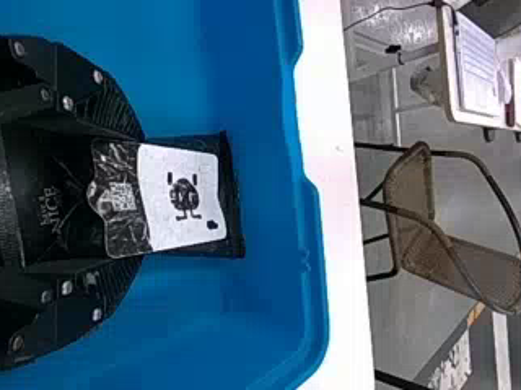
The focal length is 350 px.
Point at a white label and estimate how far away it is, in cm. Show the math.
Position in the image: (176, 171)
Opposite edges: (175, 149), (187, 244)
Size in pixels = √((187 - 175)² + (244 - 149)²) = 96 px
True size ≈ 5.7 cm
Depth = focal length · true size / size in pixels = 350 · 5.7 / 96 = 20.8 cm
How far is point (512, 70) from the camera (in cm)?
129.2
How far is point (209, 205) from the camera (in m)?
0.23
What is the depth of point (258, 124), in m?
0.24
